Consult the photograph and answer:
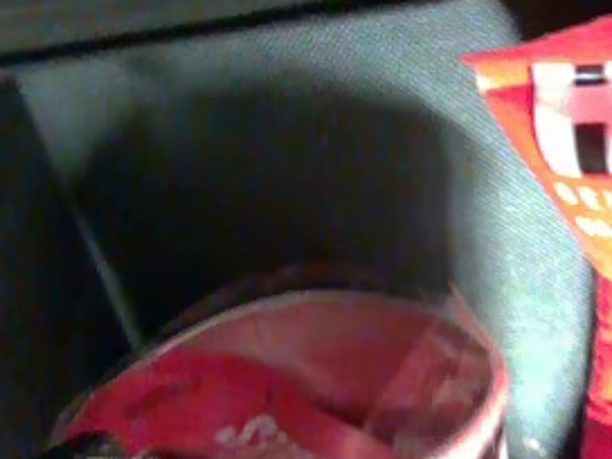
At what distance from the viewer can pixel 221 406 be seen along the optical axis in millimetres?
118

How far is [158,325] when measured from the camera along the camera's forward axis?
0.526 ft

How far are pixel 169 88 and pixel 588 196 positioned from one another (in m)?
0.076

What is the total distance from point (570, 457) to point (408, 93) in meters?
0.098

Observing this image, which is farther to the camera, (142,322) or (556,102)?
(142,322)

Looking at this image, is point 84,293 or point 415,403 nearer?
point 415,403

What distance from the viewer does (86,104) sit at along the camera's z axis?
139 mm

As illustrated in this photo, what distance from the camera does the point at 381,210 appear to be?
0.469 ft

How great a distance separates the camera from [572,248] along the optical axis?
0.462 ft

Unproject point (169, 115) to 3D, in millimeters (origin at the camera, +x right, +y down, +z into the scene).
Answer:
(-24, -21, 139)

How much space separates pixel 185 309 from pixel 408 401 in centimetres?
5.8

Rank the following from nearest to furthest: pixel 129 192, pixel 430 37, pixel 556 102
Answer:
1. pixel 556 102
2. pixel 430 37
3. pixel 129 192

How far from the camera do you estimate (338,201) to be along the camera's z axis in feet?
0.470

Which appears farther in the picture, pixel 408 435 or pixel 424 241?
pixel 424 241

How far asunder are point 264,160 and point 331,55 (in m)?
0.024

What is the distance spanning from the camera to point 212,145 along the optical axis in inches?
5.56

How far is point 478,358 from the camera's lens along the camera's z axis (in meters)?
0.120

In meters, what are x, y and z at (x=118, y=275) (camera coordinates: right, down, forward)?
(-0.036, 0.009, 0.156)

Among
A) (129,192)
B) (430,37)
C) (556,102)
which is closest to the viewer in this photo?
(556,102)

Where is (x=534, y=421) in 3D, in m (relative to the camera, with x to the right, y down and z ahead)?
(0.052, 0.045, 0.163)

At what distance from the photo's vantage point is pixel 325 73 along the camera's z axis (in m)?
0.132

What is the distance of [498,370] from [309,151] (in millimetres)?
53

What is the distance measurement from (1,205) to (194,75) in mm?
38
